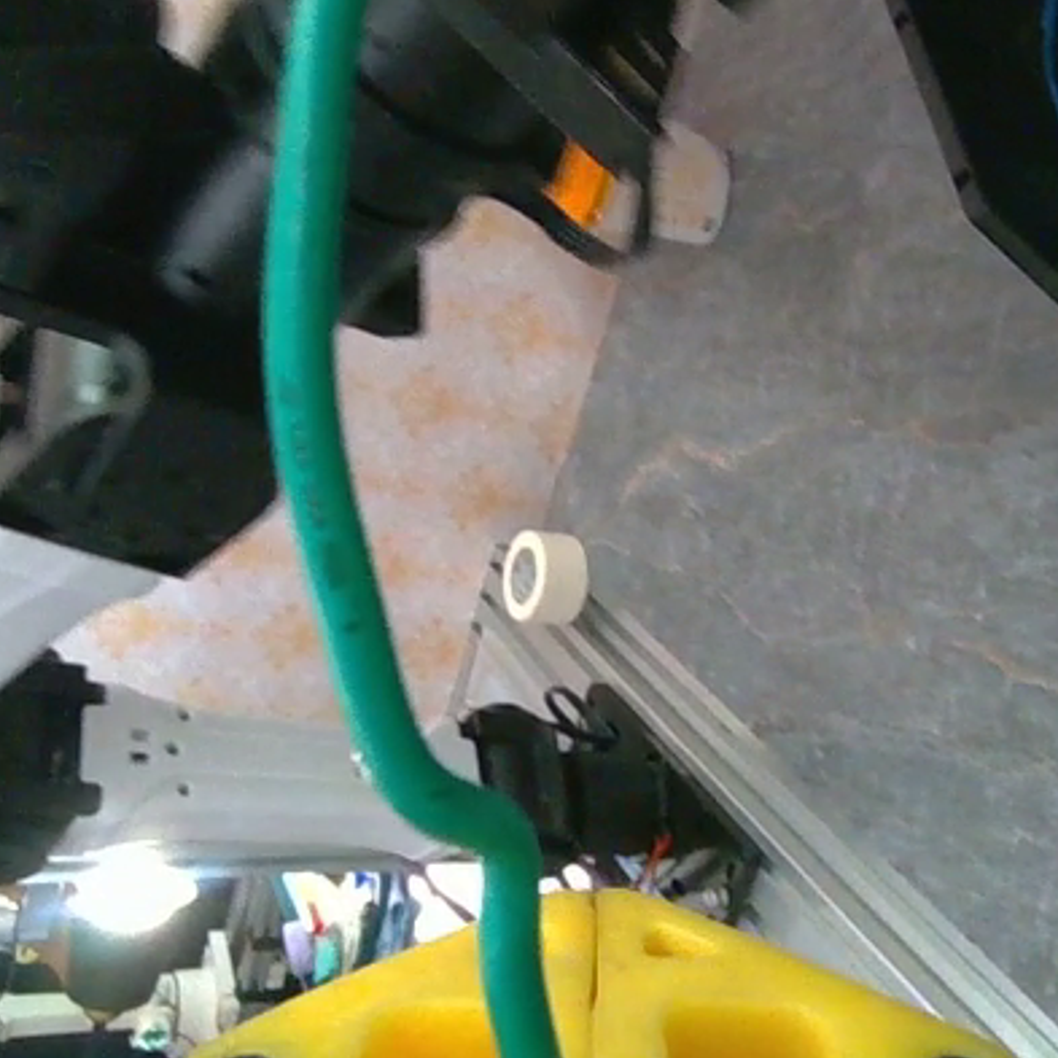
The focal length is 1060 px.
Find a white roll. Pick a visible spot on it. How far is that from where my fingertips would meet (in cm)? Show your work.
Where the fingertips would meet: at (602, 941), depth ≈ 9.3 cm
White roll: at (547, 561), depth ≈ 74.8 cm
Forward = object depth − fingertip depth = 74.8 − 9.3 = 65.5 cm
Right of the fingertips ≈ -3.6 cm
Down from the fingertips ≈ -2.4 cm
Straight-line distance = √(forward² + right² + down²) = √(65.5² + (-3.6)² + (-2.4)²) = 65.6 cm
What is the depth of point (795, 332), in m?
0.592
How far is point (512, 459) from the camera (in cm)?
87.8
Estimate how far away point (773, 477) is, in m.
0.593
